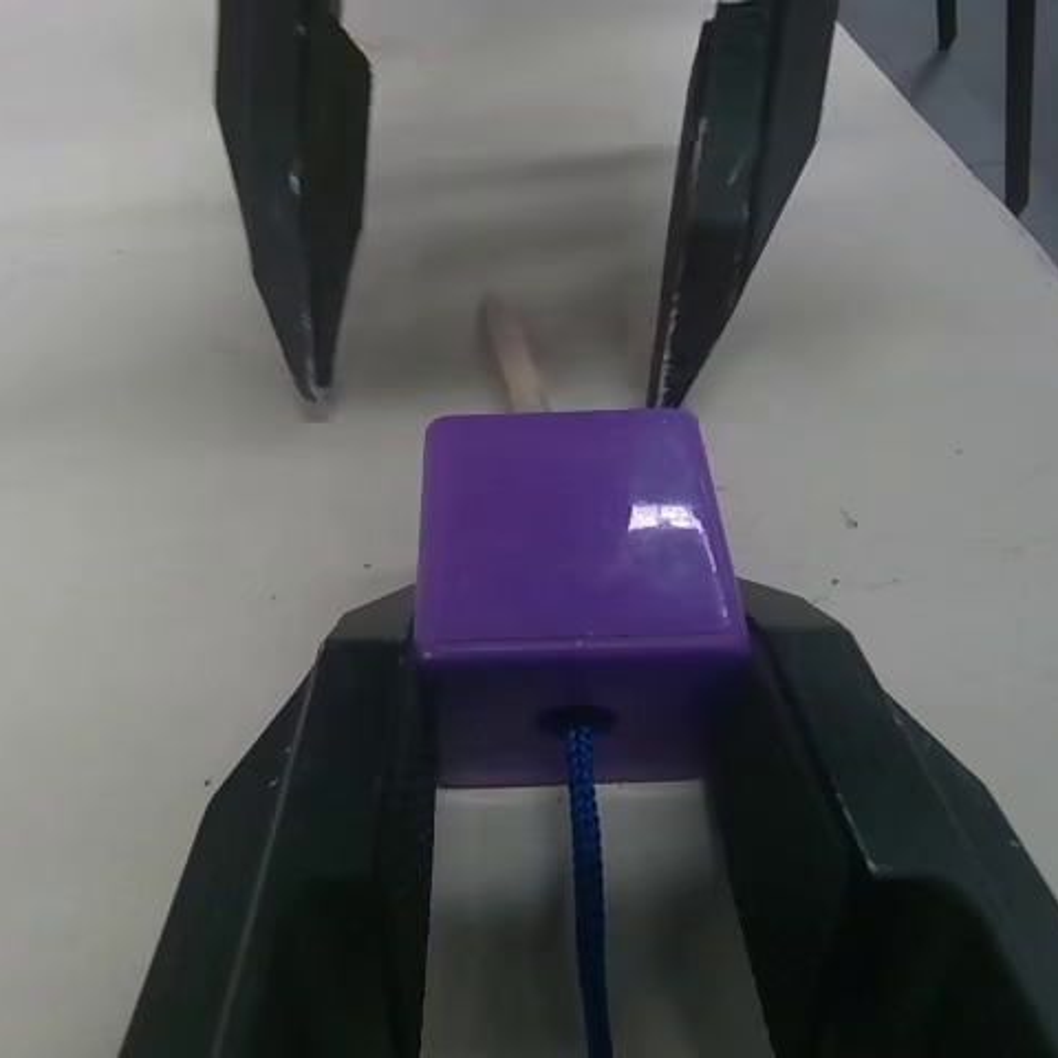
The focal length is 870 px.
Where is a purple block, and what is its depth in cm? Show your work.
Position in the image: (578, 585)
Edge pixels: (418, 602), (737, 592)
Size in pixels = √((737 − 418)² + (602 − 592)²) = 319 px
Real size ≈ 2.9 cm
Depth = focal length × real size / size in pixels = 870 × 2.9 / 319 = 7.9 cm
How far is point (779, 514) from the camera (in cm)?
11.3
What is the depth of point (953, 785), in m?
0.063
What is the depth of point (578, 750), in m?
0.082
